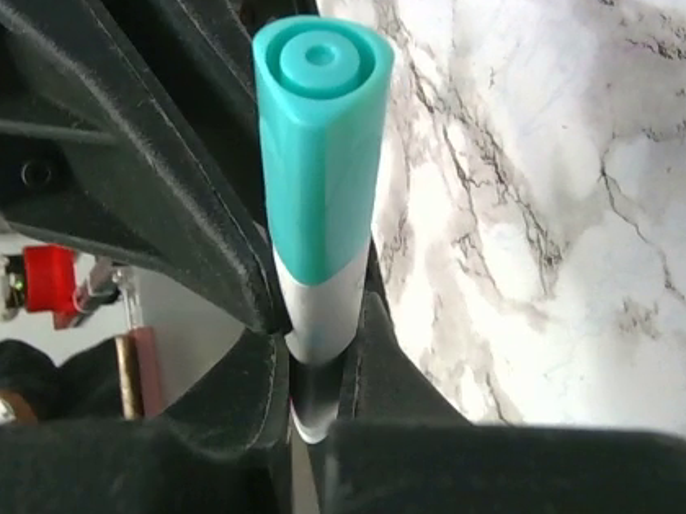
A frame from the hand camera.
(1) When you look at this photo, can you tell me which of the two, the surface at (x=448, y=204) or the surface at (x=358, y=354), is positioned farther away from the camera that took it?
Solution: surface at (x=448, y=204)
(2) Along the viewing direction, how far away is the surface at (x=521, y=57)? (in millimetres) Roughly is fine. Digits only.
Solution: 246
(3) Estimate how far the surface at (x=672, y=372) lies from the surface at (x=208, y=279) in the physical scene. (in millimetres) Roughly is fine. Digits only.
Solution: 170
(4) How far does the surface at (x=348, y=131) lie from the point of view of this shot? (in millimetres) Roughly is fine. Digits only.
Solution: 67
(5) dist the surface at (x=358, y=354) to the surface at (x=448, y=204)? (in millimetres) Roughly is fine. Digits only.
Solution: 197
